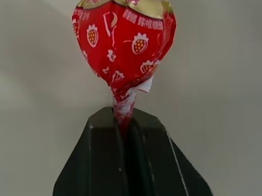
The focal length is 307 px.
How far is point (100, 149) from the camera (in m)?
0.07
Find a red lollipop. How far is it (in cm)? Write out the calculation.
Location: (123, 32)
Endpoints: (89, 66), (175, 20)
Span in pixels = √((175 - 89)² + (66 - 20)²) = 98 px
Physical span ≈ 2.6 cm
Depth = focal length × physical span / span in pixels = 307 × 2.6 / 98 = 8.1 cm
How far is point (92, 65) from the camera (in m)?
0.08
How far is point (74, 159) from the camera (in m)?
0.07
